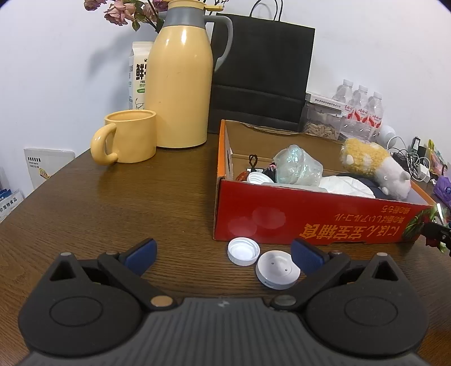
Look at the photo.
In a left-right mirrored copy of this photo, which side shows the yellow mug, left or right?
Right
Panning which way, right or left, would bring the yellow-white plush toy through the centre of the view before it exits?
Right
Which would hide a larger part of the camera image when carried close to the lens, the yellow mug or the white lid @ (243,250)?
The yellow mug
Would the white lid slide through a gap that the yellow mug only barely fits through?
Yes
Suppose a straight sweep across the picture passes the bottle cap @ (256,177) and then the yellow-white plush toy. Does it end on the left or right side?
Right
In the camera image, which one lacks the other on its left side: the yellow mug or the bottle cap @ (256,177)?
The yellow mug
